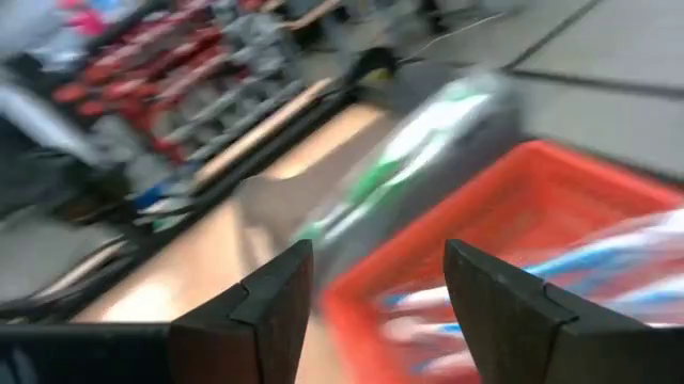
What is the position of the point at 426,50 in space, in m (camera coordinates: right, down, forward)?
(0.657, -1.131, 2.717)

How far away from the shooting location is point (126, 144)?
2.237 metres

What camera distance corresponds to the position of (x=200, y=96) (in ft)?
6.370

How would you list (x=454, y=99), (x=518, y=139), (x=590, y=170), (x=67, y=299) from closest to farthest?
1. (x=590, y=170)
2. (x=518, y=139)
3. (x=454, y=99)
4. (x=67, y=299)

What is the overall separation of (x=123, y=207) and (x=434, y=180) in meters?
0.420

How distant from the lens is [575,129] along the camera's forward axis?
4.585 feet

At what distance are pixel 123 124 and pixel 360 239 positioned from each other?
2.458 meters

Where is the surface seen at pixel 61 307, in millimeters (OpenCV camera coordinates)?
(-379, 153, 459)

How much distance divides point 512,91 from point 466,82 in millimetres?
32

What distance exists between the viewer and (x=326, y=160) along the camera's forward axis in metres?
0.303

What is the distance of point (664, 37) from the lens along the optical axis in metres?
1.517

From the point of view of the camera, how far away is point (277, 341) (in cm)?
6.9

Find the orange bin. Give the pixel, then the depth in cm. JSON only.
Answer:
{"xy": [599, 203], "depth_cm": 16.9}

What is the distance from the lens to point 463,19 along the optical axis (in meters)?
2.758

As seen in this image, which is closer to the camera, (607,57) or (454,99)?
(454,99)

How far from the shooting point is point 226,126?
6.613 feet

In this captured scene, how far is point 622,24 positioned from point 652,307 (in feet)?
7.468

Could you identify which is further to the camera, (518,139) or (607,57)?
(607,57)
